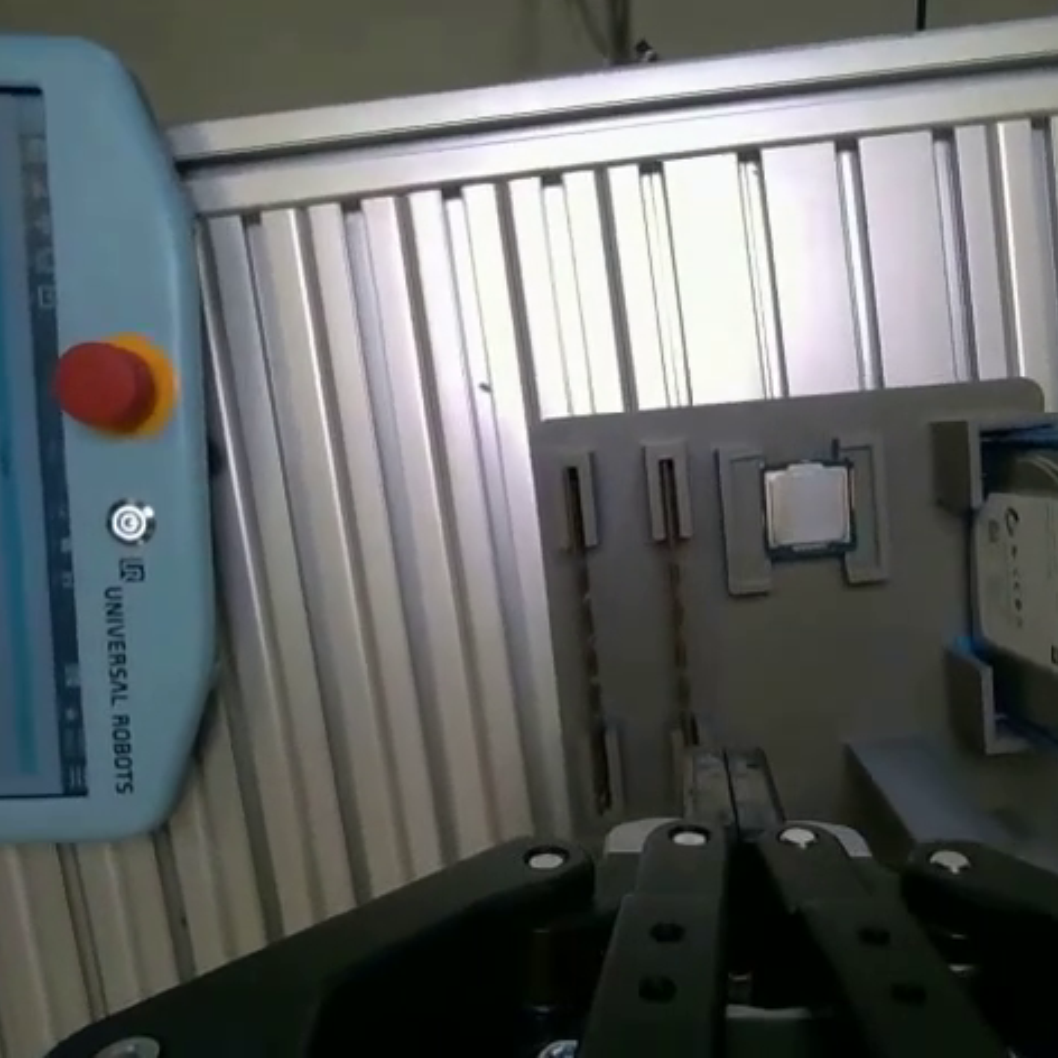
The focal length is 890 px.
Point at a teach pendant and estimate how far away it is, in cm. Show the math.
Pixel: (41, 429)
Opposite edges: (77, 39), (77, 841)
Span in the image = 841 - 39 = 802 px
True span ≈ 29.3 cm
Distance = focal length × true span / span in the image = 890 × 29.3 / 802 = 32.5 cm
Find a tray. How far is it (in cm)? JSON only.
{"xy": [837, 675], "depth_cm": 36.3}
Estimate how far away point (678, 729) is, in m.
0.360
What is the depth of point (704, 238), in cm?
35.4
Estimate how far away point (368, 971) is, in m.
0.086
